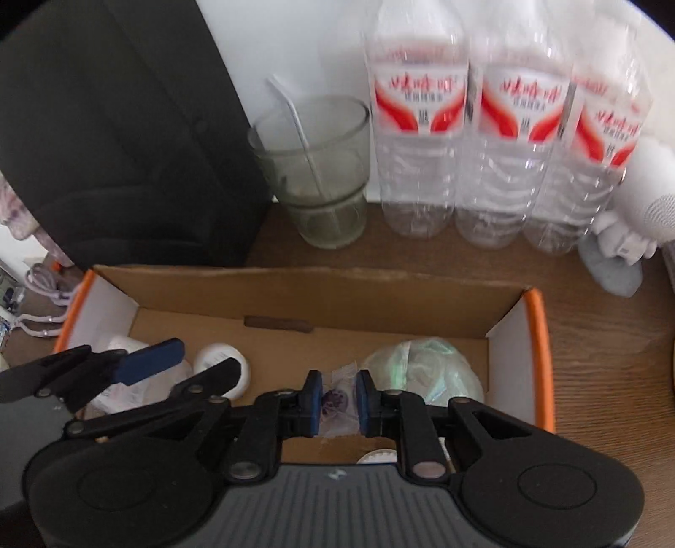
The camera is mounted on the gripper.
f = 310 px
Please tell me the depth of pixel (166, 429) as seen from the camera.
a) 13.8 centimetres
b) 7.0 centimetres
b) 7.0 centimetres
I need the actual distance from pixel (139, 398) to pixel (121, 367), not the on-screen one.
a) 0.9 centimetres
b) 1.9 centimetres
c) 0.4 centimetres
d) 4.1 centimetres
d) 4.1 centimetres
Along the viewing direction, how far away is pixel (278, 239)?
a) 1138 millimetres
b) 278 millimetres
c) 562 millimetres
b) 278 millimetres
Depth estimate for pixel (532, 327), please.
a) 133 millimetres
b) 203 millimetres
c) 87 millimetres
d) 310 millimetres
a) 133 millimetres
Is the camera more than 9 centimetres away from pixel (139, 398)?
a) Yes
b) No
a) Yes
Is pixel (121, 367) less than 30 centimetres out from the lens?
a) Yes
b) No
a) Yes
